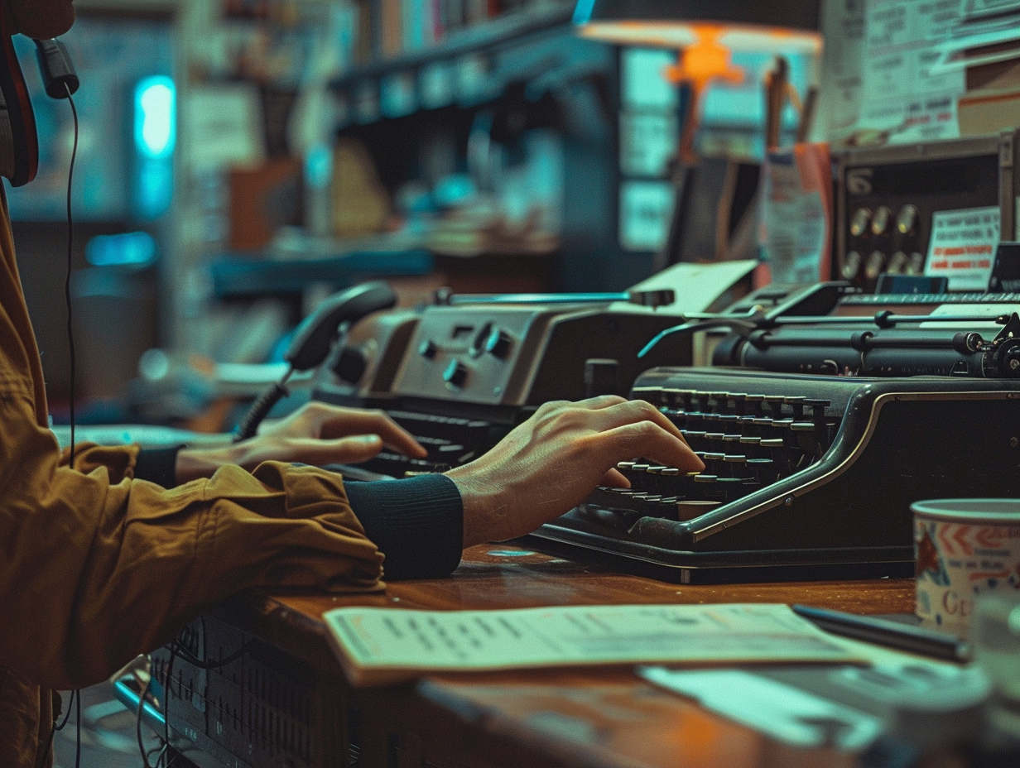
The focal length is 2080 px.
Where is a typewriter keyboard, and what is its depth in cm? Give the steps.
Location: (724, 448)
Edge pixels: (587, 501), (834, 410)
Span in the image = √((834 - 587)² + (501 - 410)²) = 263 px
Physical span ≈ 18.7 cm
Depth = focal length × physical span / span in the image = 2080 × 18.7 / 263 = 147.9 cm
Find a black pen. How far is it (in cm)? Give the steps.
Location: (888, 633)
Edge pixels: (791, 607), (970, 654)
Span in the image = √((970 - 791)² + (654 - 607)²) = 185 px
Physical span ≈ 10.4 cm
Depth = focal length × physical span / span in the image = 2080 × 10.4 / 185 = 116.9 cm
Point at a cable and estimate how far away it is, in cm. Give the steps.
Location: (67, 280)
Edge pixels: (64, 84), (70, 463)
Span in the image = √((70 - 64)² + (463 - 84)²) = 379 px
Physical span ≈ 27.6 cm
Depth = focal length × physical span / span in the image = 2080 × 27.6 / 379 = 151.5 cm
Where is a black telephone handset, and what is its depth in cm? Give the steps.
Location: (317, 342)
Edge pixels: (233, 439), (377, 280)
Span in the image = √((377 - 233)² + (439 - 280)²) = 215 px
Physical span ≈ 22.1 cm
Depth = focal length × physical span / span in the image = 2080 × 22.1 / 215 = 213.8 cm
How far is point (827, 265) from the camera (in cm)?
187.5
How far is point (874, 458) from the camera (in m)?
1.417
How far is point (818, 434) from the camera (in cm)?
144.1
